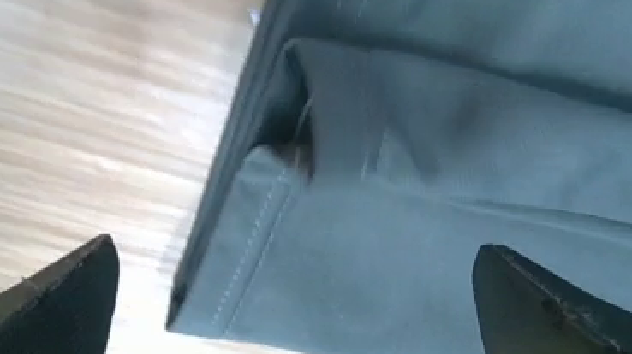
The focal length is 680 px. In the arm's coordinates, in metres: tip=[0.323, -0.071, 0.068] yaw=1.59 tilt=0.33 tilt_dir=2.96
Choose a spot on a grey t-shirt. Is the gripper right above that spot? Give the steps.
Grey t-shirt: at (538, 100)
Going straight down, the gripper lands at: (290, 134)
Offset right in the image ~ 0.072 m
Offset up in the image ~ 0.010 m
Image right, in the arm's axes = (cos(yaw), sin(yaw)) = (cos(1.59), sin(1.59)) = (-0.019, 1.000)
Image up, in the arm's axes = (-sin(yaw), cos(yaw)) = (-1.000, -0.019)
Move = offset right * image right + offset up * image up = 0.072 * (-0.019, 1.000) + 0.010 * (-1.000, -0.019) = (-0.011, 0.072) m
New position = tip + move = (0.323, -0.071) + (-0.011, 0.072) = (0.312, 0.001) m
Distance to move = sqrt((-0.011)**2 + 0.072**2) = 0.073 m
Lined up (within 0.02 m)? 0.073 >= 0.02, so no
